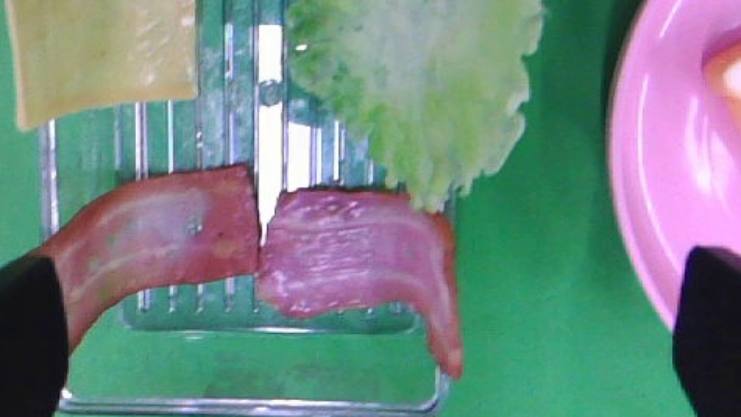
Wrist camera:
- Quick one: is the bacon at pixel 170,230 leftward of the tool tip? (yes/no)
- yes
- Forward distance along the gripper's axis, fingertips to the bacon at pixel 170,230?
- It's 15.7 centimetres.
